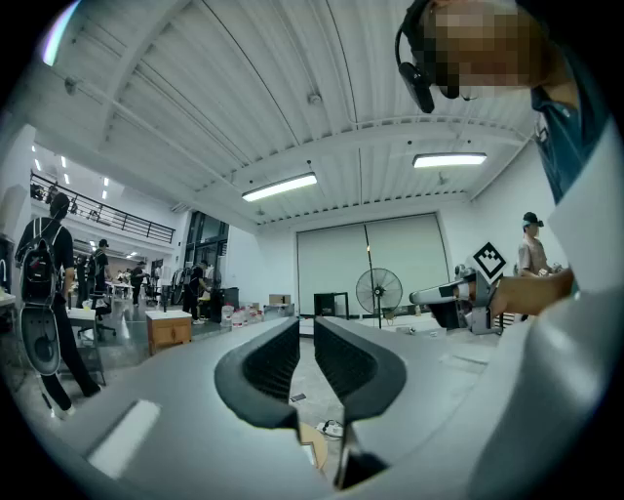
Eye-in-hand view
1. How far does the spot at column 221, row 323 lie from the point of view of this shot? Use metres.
About 2.822 metres
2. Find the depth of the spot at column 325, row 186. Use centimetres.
About 258.5 centimetres
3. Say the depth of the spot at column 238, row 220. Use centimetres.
About 343.8 centimetres
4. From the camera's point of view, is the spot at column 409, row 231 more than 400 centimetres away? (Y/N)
N
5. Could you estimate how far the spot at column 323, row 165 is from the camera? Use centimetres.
About 207.7 centimetres
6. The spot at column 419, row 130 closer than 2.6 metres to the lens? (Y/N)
Y
